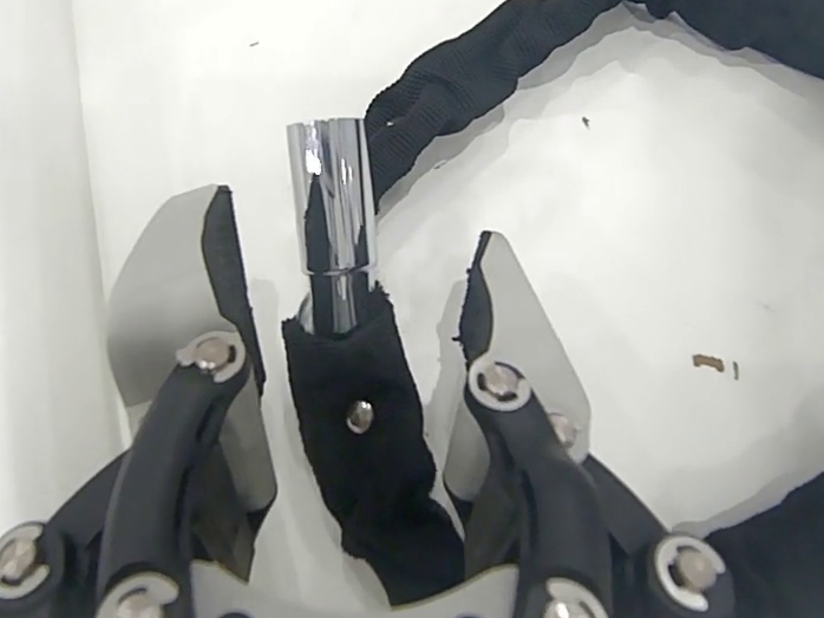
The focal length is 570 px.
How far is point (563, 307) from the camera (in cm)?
15.5
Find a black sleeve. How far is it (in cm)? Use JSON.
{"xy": [364, 437], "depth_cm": 11.8}
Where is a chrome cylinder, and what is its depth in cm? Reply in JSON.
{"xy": [329, 208], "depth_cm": 12.1}
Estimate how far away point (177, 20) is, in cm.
20.1
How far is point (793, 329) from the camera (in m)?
0.15
